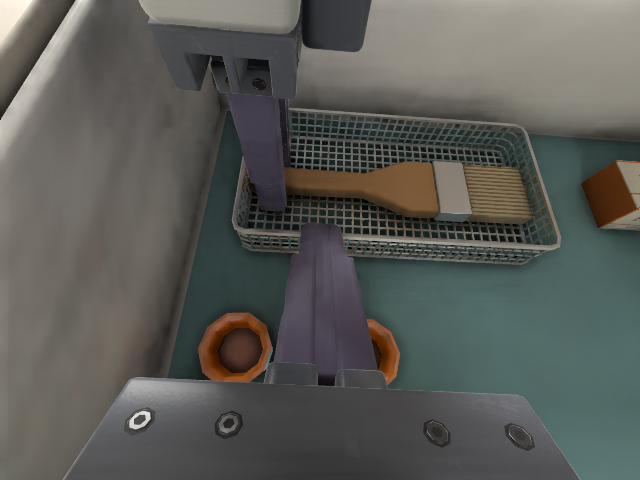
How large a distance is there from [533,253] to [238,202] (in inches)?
7.72

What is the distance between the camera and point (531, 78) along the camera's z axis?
0.212 meters

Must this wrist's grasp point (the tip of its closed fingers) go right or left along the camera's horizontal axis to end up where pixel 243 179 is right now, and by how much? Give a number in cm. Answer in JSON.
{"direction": "left", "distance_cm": 5.0}

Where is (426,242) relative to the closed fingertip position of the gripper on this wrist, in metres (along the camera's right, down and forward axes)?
(0.062, 0.003, 0.007)

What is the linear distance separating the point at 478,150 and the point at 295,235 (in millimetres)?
173

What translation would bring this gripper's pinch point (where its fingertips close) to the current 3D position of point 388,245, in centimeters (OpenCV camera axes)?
(4.2, 0.5, 1.4)

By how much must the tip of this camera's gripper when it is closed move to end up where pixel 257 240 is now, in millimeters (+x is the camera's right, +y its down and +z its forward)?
(-39, 2, 16)

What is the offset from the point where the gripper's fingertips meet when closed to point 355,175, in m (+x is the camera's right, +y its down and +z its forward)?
(0.024, -0.043, 0.038)

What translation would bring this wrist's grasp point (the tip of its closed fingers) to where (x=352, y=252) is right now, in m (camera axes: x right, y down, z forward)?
(0.021, 0.010, 0.030)

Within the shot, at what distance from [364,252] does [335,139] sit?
0.099 meters

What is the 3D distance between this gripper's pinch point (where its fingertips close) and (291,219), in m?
0.044

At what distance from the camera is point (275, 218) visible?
20.8cm

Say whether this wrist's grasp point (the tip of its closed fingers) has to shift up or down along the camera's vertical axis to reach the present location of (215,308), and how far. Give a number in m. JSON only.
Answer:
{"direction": "down", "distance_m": 0.044}

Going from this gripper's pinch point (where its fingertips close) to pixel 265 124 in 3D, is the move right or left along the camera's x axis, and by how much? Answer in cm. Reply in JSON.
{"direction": "left", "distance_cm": 2.4}

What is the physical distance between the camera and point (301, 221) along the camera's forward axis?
0.682 feet

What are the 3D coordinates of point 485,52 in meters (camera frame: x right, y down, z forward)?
(0.109, -0.124, 0.196)

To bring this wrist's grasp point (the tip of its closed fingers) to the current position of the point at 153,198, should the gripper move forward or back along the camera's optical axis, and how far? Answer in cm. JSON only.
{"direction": "back", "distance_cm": 1.9}

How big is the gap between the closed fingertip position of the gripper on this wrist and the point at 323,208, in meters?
0.047

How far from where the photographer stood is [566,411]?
0.169 m

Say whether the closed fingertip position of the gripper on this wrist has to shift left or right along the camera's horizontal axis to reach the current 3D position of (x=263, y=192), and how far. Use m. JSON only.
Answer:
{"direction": "left", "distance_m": 0.035}
